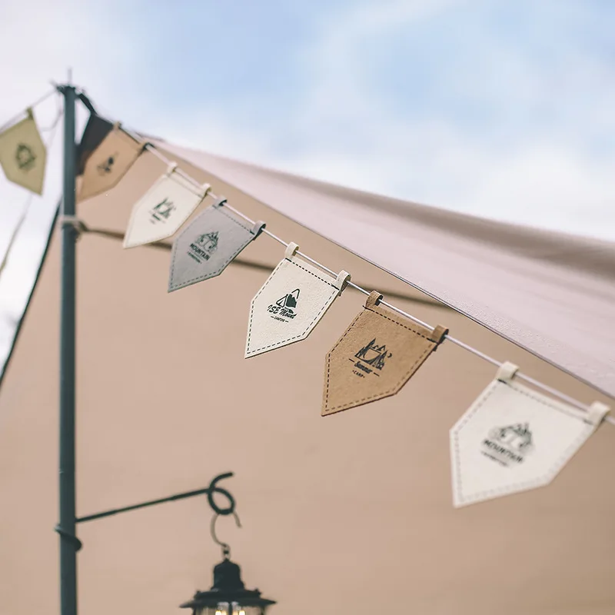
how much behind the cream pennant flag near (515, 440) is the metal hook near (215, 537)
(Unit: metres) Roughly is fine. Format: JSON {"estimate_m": 0.6}
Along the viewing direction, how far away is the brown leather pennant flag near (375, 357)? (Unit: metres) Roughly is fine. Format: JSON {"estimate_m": 1.1}
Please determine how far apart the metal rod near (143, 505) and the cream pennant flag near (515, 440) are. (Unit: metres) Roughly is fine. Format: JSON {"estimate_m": 0.7}
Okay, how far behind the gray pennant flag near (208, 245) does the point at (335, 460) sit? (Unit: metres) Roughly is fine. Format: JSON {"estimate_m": 0.5}
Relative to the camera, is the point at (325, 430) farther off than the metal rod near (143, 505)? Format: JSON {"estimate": true}
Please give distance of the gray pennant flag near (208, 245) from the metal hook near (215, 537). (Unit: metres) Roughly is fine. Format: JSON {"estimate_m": 0.5}
